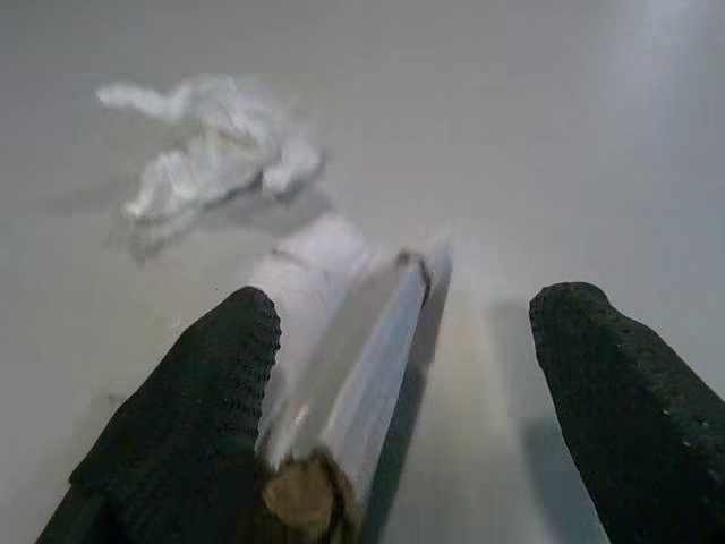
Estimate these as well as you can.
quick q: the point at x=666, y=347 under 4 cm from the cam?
No
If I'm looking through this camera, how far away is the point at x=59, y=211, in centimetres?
About 19.2 cm
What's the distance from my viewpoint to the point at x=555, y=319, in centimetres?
About 9.0 cm
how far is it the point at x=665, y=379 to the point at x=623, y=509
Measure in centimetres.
About 2.1 cm
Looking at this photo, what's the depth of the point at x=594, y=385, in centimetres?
About 7.6 cm
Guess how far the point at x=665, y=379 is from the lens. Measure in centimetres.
About 6.5 cm
